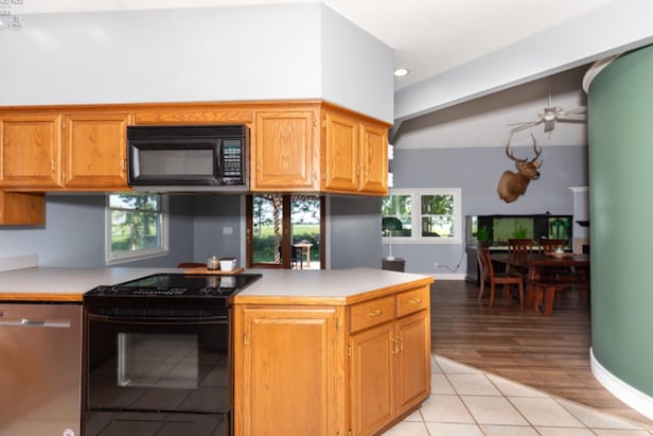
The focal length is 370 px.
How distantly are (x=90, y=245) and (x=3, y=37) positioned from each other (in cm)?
178

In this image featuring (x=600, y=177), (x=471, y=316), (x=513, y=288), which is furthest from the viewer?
(x=513, y=288)

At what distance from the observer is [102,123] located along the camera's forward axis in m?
2.46

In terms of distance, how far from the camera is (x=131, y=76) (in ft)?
8.02

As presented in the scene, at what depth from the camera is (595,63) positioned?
289 centimetres

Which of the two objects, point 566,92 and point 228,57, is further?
point 566,92

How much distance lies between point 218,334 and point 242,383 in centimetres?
29

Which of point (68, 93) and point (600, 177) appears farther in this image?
point (600, 177)

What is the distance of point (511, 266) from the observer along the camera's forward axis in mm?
6560

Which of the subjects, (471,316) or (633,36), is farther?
(471,316)

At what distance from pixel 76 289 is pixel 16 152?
1122 mm

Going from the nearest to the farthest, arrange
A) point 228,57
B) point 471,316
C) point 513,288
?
point 228,57
point 471,316
point 513,288

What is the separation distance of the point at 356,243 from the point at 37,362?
429 cm

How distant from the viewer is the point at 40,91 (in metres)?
2.45

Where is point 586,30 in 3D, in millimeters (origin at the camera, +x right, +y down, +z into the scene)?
(1713, -1235, 2460)

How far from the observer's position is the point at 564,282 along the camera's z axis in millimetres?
5043

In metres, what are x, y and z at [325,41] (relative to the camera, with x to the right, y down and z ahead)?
(0.00, -1.15, 2.42)

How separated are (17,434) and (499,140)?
824 cm

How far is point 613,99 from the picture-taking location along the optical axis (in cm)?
272

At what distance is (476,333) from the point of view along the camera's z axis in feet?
13.8

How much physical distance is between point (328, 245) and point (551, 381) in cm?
355

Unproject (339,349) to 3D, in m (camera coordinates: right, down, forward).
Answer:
(0.07, 0.69, 1.93)

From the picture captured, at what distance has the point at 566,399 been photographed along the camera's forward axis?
2.68 m
